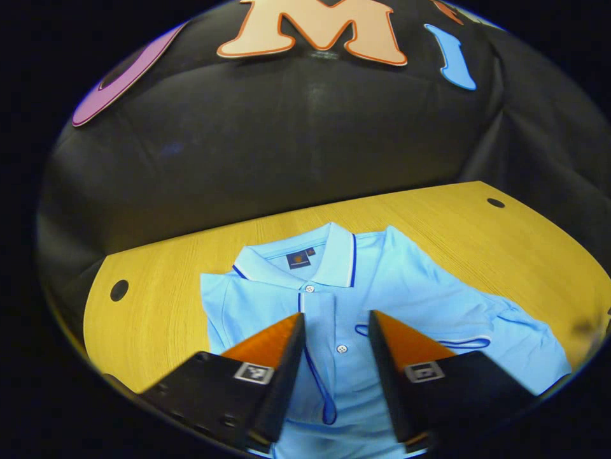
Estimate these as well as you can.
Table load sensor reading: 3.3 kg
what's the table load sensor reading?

3.3 kg

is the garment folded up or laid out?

laid out, a bit rumpled

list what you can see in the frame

A light blue polo shirt, a wood-look table, a black sheet behind it with colourful letters, and two black and orange gripper fingers.

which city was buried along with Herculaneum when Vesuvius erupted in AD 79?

Pompeii

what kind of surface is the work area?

It's a yellowish wood-grain tabletop with round black inserts.

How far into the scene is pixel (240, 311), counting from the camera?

about 20.0 cm

